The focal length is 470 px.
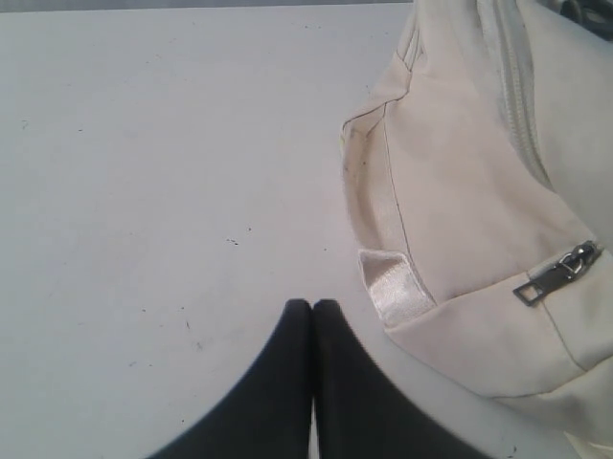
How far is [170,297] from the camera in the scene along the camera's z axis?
26.9 centimetres

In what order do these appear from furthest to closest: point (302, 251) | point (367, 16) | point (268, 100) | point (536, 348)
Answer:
point (367, 16) > point (268, 100) > point (302, 251) > point (536, 348)

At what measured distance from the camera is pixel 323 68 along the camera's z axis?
490mm

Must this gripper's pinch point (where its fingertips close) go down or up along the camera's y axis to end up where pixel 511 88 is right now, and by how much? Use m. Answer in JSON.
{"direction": "up", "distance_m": 0.072}

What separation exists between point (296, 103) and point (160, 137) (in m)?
0.126

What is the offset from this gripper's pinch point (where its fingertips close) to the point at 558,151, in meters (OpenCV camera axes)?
(0.077, -0.049, 0.028)

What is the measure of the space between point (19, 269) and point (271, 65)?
31.4cm

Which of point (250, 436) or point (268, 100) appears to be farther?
point (268, 100)

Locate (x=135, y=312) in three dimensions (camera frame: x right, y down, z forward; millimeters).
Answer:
(-93, 57, 261)

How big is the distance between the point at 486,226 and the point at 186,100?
31.0 centimetres

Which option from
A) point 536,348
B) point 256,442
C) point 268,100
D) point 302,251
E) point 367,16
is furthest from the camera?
point 367,16

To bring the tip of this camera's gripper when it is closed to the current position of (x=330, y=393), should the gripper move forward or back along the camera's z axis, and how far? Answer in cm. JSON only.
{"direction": "back", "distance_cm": 4.3}

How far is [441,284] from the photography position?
0.230 metres

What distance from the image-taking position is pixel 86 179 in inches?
13.83

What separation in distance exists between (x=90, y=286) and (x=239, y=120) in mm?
198

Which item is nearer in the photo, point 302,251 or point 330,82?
point 302,251

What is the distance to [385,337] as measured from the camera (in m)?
0.251

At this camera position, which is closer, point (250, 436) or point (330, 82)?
point (250, 436)

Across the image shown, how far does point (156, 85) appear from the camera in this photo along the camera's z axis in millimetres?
464

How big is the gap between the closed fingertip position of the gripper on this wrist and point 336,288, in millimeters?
157

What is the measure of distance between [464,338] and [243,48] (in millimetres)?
416

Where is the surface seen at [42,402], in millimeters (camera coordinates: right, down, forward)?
(-123, 91, 223)

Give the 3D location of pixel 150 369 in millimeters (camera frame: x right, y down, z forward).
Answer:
(-77, 80, 236)

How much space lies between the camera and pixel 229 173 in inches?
14.07

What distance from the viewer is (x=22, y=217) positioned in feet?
1.046

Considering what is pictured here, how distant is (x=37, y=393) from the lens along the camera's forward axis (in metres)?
0.226

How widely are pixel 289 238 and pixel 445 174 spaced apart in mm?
105
